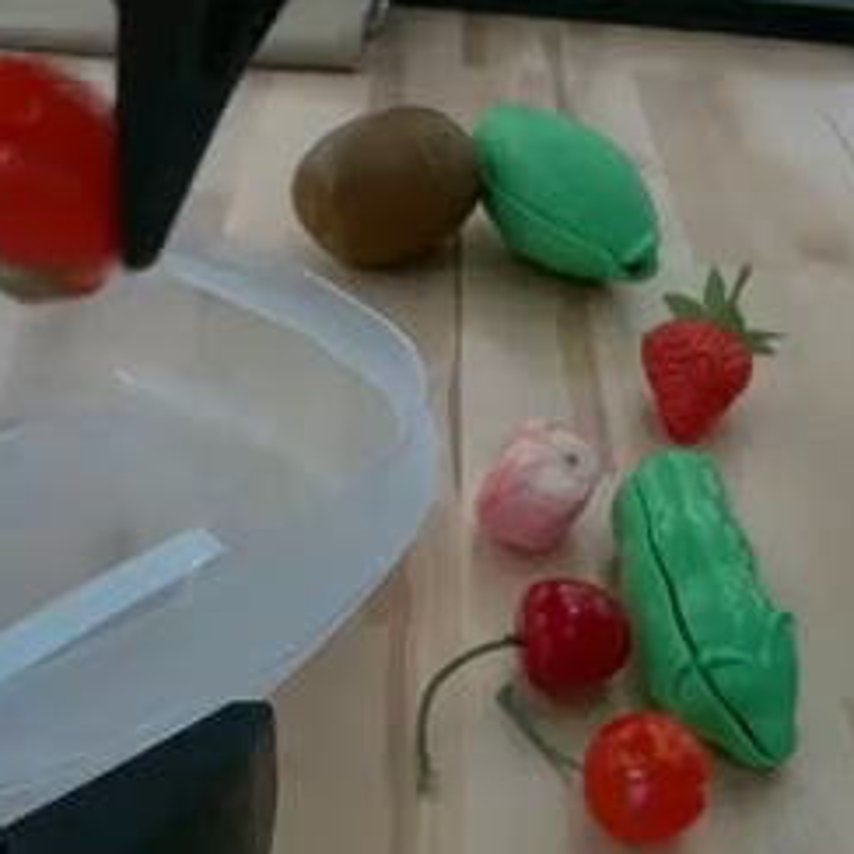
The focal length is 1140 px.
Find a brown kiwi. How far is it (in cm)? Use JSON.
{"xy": [386, 183], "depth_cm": 35.7}
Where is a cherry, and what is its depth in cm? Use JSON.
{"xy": [572, 628], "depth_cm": 23.6}
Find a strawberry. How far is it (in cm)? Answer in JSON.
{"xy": [701, 358], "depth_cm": 30.5}
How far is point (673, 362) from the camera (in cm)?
30.7
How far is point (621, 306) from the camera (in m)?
0.365
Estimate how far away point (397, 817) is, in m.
0.212
